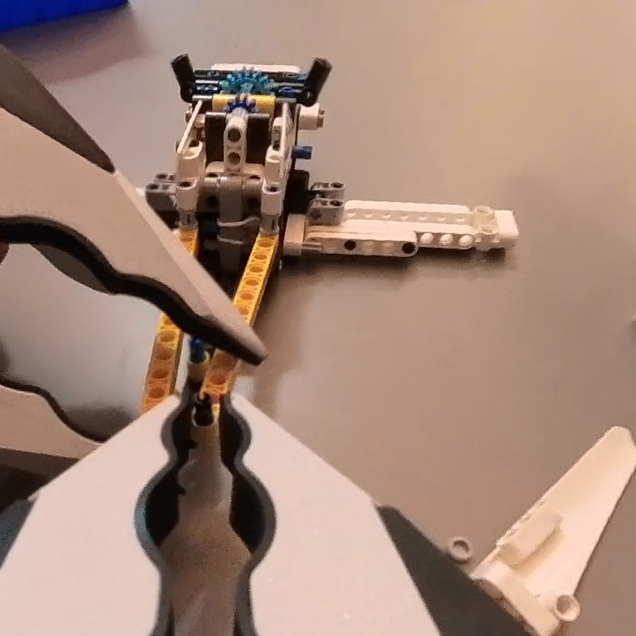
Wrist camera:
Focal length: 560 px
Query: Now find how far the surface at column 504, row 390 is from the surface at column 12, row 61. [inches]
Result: 7.4 inches.
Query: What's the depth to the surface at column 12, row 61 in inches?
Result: 5.6 inches.
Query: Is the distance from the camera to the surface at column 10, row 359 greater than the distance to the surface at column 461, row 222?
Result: Nope.
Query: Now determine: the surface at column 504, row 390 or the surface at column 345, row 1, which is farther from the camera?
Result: The surface at column 345, row 1.
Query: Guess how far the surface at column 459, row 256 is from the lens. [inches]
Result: 10.8 inches.
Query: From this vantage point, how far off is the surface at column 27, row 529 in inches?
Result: 3.0 inches.
